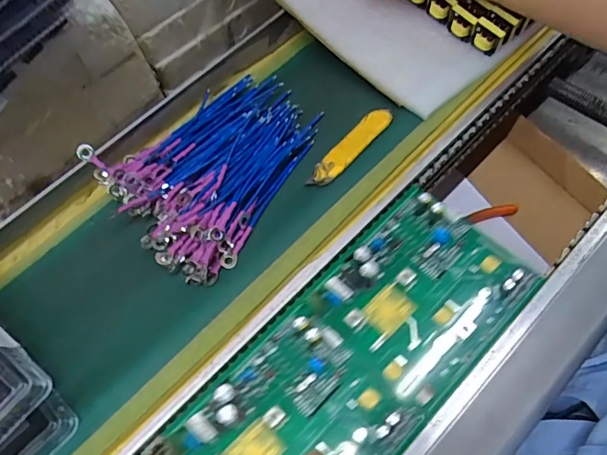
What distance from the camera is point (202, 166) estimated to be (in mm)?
378

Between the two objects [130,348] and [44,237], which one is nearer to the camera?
[130,348]

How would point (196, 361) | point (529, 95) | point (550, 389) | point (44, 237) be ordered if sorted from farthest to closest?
point (529, 95), point (44, 237), point (196, 361), point (550, 389)

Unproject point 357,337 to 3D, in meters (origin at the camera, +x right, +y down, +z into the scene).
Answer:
(0.039, 0.078, 0.312)

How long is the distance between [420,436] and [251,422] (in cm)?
11.1

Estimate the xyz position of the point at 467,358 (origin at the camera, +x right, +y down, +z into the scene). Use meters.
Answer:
(0.111, 0.088, 0.294)

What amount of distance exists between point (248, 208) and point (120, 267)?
0.370 ft

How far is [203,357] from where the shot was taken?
0.315 m

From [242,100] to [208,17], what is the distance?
0.163 m

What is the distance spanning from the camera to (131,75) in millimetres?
486

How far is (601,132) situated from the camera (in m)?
0.488

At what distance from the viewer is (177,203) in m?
0.359

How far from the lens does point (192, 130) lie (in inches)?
15.96

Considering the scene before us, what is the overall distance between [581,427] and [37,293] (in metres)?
0.449

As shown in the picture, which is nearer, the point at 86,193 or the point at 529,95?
the point at 86,193

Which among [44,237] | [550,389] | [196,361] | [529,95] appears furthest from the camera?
[529,95]

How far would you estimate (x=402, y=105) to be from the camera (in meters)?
0.389

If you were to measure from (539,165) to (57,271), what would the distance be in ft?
1.535

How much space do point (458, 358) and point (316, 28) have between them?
0.999 ft

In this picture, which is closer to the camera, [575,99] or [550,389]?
[550,389]

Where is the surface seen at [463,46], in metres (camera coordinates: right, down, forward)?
(0.142, -0.158, 0.399)

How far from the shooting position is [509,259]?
32.5 centimetres

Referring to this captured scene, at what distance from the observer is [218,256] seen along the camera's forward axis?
0.345 metres
